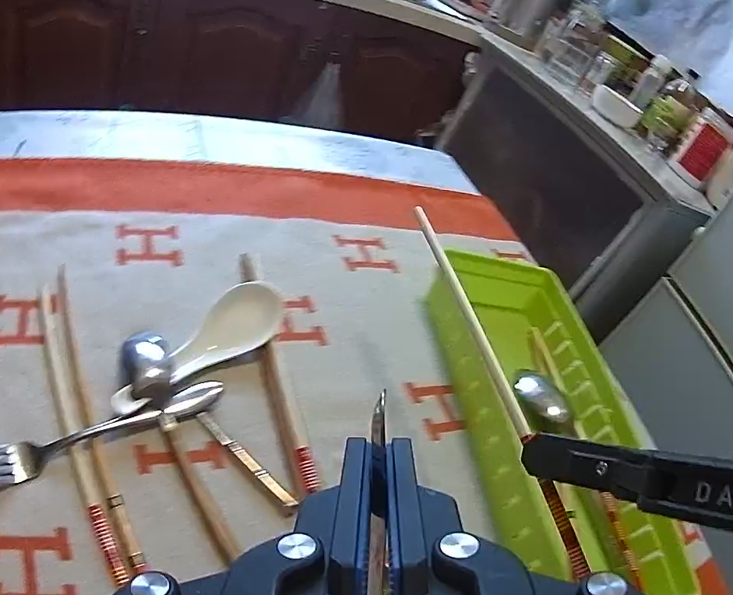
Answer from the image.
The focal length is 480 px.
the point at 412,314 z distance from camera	14.3 in
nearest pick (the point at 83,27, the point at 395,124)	the point at 83,27
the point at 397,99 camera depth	42.9 in
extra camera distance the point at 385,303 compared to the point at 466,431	2.4 in
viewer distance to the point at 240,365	10.9 in
